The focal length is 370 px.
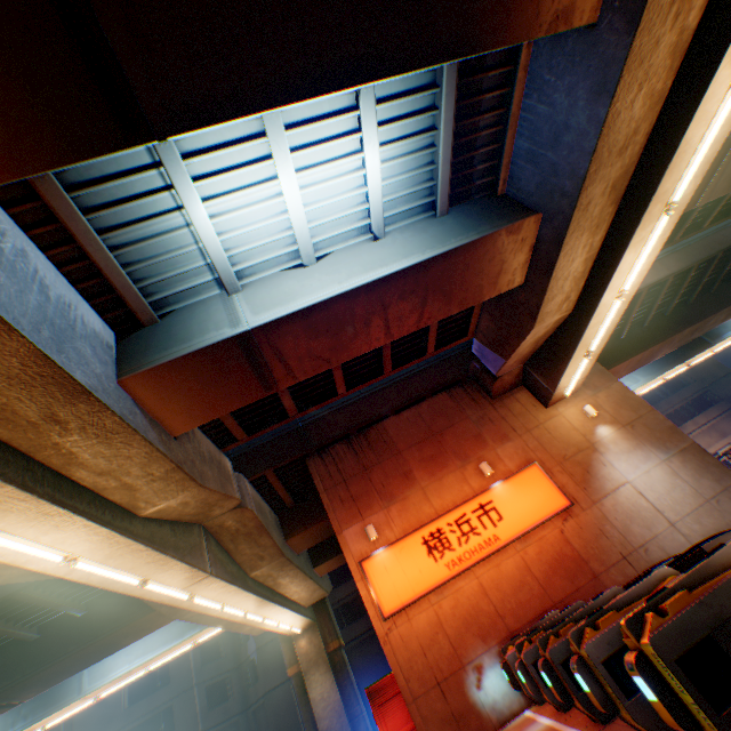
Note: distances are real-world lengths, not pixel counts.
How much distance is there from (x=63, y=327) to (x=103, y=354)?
99cm

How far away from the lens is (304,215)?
739 cm

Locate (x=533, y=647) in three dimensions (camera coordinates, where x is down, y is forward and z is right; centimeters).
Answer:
(593, 770, 355)

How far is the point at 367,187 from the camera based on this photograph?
787cm

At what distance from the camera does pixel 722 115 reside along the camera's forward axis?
669 centimetres

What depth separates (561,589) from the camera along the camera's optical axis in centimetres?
1029

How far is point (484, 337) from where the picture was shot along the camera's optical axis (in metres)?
13.0

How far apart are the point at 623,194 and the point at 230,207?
27.7 ft

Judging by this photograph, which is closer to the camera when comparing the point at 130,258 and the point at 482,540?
the point at 130,258

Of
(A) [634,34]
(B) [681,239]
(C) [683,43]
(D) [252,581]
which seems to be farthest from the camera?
(B) [681,239]

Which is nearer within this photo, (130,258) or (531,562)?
(130,258)

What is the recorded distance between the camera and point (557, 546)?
10977 mm

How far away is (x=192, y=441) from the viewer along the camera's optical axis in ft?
30.2

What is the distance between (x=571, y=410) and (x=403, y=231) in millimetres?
9797

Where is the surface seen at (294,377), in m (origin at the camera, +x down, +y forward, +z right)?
(0.28, 8.67, -1.69)

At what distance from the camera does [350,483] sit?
12875 millimetres

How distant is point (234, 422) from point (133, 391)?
4214mm

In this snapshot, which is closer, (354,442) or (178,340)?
(178,340)

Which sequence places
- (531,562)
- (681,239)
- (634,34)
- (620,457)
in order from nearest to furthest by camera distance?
1. (634,34)
2. (531,562)
3. (620,457)
4. (681,239)

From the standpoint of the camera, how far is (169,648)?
17859mm

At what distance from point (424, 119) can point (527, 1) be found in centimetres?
246

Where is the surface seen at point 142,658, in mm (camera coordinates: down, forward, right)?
(14190, 17703, -10816)

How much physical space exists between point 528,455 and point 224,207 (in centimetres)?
1198
